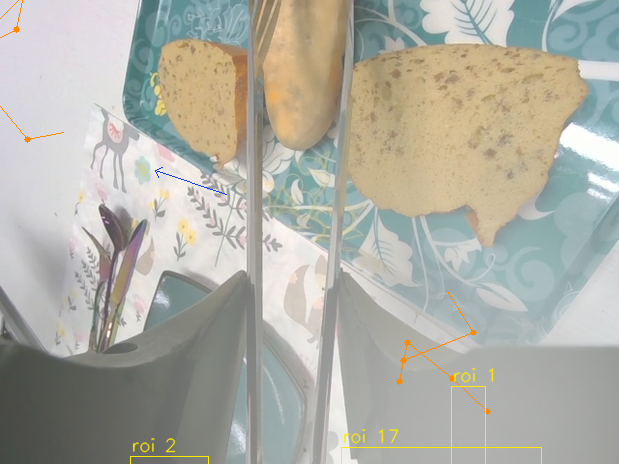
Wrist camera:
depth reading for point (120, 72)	15 in
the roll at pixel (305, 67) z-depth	8 in
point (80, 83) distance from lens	16 in
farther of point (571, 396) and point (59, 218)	point (59, 218)
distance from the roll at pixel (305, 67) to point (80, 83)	13 in
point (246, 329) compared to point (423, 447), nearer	point (423, 447)
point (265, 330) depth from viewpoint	12 in
